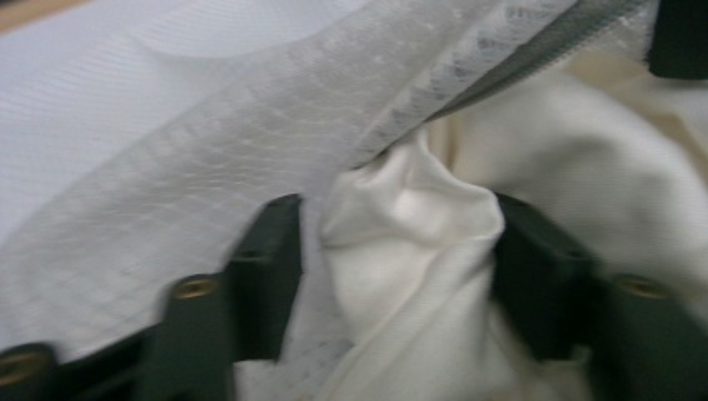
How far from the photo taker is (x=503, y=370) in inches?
3.23

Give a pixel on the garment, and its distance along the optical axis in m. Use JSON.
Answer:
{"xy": [401, 234], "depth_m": 0.094}

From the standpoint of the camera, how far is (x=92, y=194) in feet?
0.547

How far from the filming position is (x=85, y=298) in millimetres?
146

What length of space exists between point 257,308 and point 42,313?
127 millimetres

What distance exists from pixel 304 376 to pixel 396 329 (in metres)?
0.051

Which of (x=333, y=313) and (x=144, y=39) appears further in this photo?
(x=144, y=39)

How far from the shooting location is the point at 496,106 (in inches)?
3.86

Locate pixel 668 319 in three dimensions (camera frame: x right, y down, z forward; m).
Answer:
(0.053, 0.020, 0.061)

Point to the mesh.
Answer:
(252, 159)

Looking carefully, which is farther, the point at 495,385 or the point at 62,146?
the point at 62,146

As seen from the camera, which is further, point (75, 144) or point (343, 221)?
point (75, 144)

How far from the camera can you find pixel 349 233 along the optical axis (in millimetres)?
97

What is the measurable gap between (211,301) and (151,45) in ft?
0.795

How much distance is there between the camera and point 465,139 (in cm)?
10.3

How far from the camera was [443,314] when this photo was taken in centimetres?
8.4

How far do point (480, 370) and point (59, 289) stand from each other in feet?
0.538

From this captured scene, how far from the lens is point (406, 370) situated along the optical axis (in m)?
0.079

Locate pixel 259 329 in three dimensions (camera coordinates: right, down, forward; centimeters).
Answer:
(-1.9, 2.6, 7.3)
